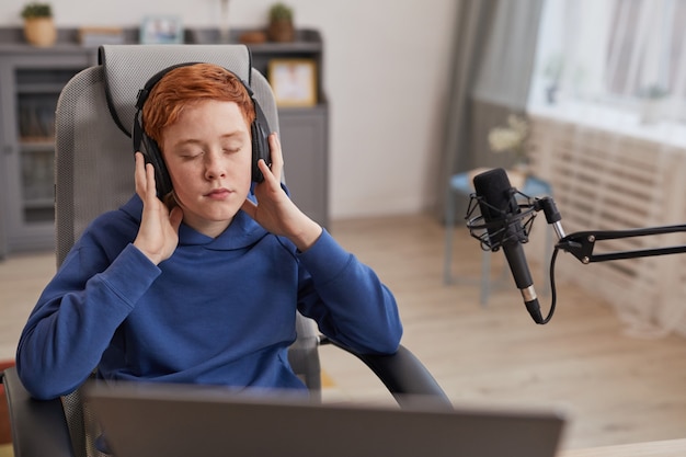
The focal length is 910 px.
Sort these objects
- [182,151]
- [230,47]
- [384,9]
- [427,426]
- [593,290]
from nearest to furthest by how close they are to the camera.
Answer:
[427,426]
[182,151]
[230,47]
[593,290]
[384,9]

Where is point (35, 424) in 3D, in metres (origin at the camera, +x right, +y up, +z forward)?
(-0.42, -0.27, 1.24)

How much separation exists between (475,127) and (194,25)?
4.77ft

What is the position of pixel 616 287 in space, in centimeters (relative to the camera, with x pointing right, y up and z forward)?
(106, -23, 353)

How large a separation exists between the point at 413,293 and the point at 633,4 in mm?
1410

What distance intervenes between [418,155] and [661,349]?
2.06 metres

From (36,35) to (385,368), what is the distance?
3059 millimetres

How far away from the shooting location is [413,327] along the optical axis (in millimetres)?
3303

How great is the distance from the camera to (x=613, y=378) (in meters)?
2.89

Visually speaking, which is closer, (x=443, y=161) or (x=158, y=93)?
(x=158, y=93)

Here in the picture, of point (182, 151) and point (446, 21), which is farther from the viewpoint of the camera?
point (446, 21)

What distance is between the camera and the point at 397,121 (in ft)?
15.7

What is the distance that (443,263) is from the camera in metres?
4.03

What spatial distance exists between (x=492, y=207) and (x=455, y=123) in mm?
3687

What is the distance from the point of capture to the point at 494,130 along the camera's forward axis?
13.7ft

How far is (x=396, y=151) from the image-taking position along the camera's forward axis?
15.9ft

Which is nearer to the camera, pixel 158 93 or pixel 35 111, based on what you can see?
pixel 158 93

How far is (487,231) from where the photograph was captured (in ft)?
3.31

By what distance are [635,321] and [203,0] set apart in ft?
8.04

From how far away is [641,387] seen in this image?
283 cm

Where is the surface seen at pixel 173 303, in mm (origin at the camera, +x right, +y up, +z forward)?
(-263, -116, 1415)

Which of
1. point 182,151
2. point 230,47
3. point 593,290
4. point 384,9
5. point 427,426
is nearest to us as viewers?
point 427,426

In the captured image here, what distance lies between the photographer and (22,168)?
4.06 meters
